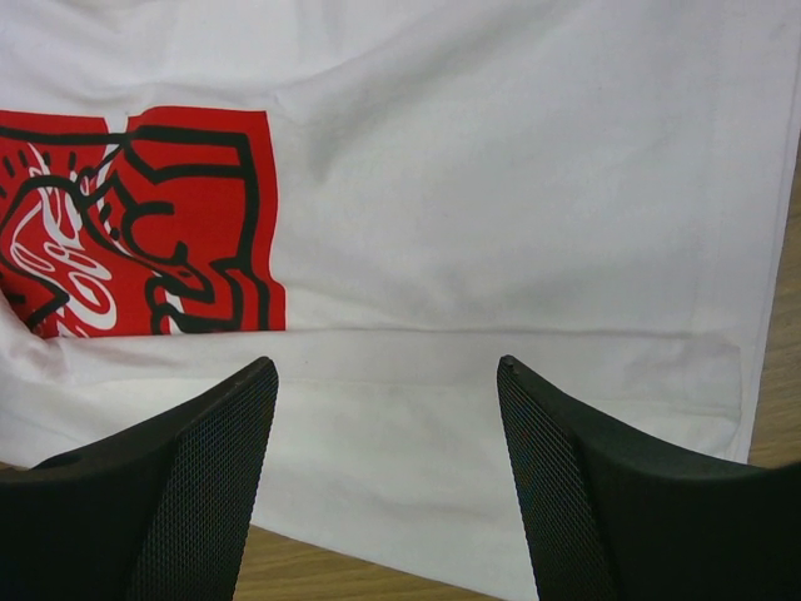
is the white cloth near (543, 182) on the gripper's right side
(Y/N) Y
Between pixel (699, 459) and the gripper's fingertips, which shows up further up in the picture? The gripper's fingertips are further up in the picture.
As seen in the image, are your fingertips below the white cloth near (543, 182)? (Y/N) Y.
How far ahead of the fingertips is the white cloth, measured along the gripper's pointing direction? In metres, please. The white cloth is 0.095 m ahead.
